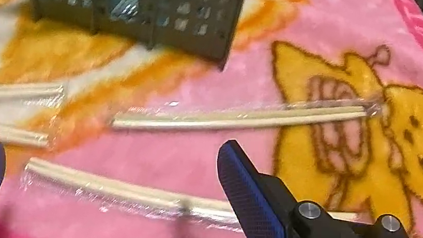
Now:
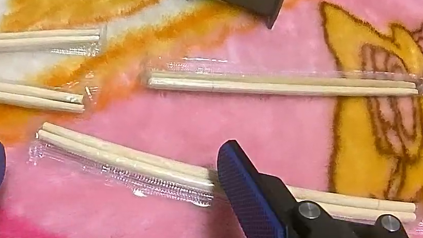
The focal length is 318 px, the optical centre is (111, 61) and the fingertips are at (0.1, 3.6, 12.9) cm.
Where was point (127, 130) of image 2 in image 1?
[96, 161]
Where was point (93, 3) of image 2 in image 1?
[70, 58]
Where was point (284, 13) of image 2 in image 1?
[237, 55]
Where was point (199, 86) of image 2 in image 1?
[156, 125]
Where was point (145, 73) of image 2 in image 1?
[111, 116]
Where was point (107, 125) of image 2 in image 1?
[79, 158]
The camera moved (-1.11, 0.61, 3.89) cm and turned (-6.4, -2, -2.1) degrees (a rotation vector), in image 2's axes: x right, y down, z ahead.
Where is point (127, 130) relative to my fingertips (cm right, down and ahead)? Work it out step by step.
In image 1: (96, 161)
Lens distortion: small
Corrected for the turn = (96, 161) rotated by (6.4, 2, 2.1) degrees = (104, 123)
Disparity in x = 104 - 127 = -23 px
Pixels from centre = 104 - 111 = -7 px
Depth = (focal length × move right - pixels from centre × move ahead) / disparity = (318 × (-1.11) - (-7) × 3.89) / (-23) = (-352.98 - (-27.23)) / (-23) = -325.75 / (-23) = 14.2 cm
Right of the camera = (x - centre x) × depth / focal length = (127 - 111) × 14.2 / 318 = 0.7 cm
Down from the camera = (y - centre y) × depth / focal length = (130 - 61) × 14.2 / 318 = 3.1 cm
From the fingertips = (right, down, depth) - fingertips = (0.7, 3.1, 14.2) - (0.1, 3.6, 12.9) = (0.6, -0.5, 1.3) cm
Between the fingers? maybe
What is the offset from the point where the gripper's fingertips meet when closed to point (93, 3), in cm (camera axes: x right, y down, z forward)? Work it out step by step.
In image 1: (70, 58)
Lens distortion: small
Corrected for the turn = (70, 58) rotated by (6.4, 2, 2.1) degrees = (82, 21)
Disparity in y = 21 - 3 = 18 px
Pixels from centre = 21 - 61 = -40 px
Depth = (focal length × move down - pixels from centre × move ahead) / disparity = (318 × 0.61 - (-40) × 3.89) / 18 = (193.98 - (-155.6)) / 18 = 349.58 / 18 = 19.4 cm
Right of the camera = (x - centre x) × depth / focal length = (93 - 111) × 19.4 / 318 = -1.1 cm
Down from the camera = (y - centre y) × depth / focal length = (3 - 61) × 19.4 / 318 = -3.5 cm
From the fingertips = (right, down, depth) - fingertips = (-1.1, -3.5, 19.4) - (0.1, 3.6, 12.9) = (-1.2, -7.1, 6.5) cm
Between the fingers? no
